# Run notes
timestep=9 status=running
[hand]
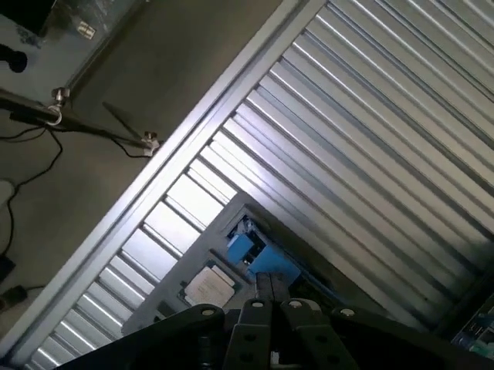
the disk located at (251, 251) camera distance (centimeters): 17.7
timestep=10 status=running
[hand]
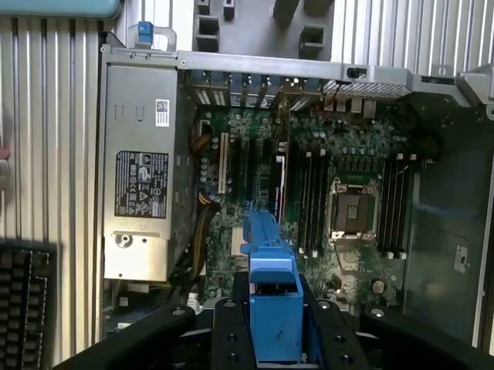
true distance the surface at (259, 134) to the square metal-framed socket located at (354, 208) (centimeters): 18.1
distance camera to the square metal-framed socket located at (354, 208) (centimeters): 45.8
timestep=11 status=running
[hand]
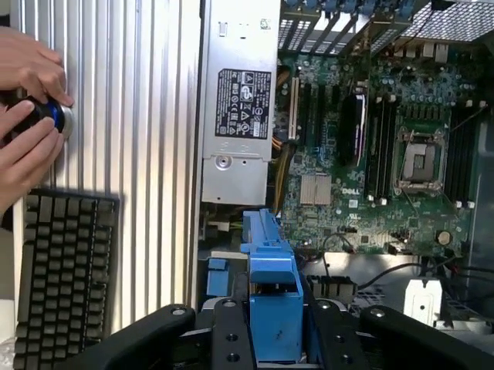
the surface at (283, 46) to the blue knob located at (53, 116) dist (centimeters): 33.2
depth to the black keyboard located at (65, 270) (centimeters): 43.2
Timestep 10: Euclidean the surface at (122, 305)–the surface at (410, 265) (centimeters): 40.8
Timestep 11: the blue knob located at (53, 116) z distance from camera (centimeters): 41.6
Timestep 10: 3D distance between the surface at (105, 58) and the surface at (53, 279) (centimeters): 35.8
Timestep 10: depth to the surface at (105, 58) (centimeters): 28.1
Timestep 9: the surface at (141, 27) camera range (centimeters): 114.8
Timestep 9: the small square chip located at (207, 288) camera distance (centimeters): 31.3
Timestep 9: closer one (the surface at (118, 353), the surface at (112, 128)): surface at (118, 353)
